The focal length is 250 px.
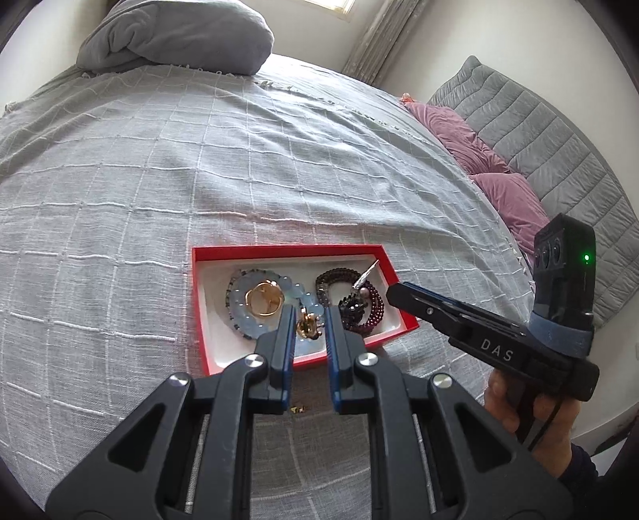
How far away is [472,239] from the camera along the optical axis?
0.47 m

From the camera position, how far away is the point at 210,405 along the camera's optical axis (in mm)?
63

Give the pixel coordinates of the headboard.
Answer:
[559,132]

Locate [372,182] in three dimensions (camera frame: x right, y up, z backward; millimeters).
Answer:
(113, 124, -418)

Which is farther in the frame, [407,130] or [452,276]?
[407,130]

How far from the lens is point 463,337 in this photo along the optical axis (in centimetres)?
11.1

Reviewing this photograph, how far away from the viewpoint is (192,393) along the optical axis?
2.46 inches

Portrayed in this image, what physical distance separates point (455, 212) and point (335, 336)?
0.56 meters

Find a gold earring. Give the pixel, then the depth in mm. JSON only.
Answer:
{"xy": [306, 324], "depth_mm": 125}

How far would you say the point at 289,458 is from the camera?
14.3cm

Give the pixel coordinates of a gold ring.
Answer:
[264,298]

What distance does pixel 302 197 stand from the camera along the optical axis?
32.4cm

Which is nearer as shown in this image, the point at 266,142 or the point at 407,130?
the point at 266,142

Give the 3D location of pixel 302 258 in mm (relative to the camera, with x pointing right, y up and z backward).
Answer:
(-6, -5, -208)

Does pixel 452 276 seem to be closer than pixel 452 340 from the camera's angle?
No

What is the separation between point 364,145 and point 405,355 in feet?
1.51

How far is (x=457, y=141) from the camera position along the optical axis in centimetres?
97.9

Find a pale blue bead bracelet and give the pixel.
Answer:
(240,316)

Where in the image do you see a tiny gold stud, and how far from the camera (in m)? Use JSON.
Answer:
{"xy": [298, 409], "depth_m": 0.170}

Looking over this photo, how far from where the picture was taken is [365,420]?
0.18m

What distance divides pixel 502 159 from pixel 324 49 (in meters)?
1.75

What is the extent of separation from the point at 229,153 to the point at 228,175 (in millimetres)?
49

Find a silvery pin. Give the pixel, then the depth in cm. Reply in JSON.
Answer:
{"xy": [364, 276], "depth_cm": 22.1}
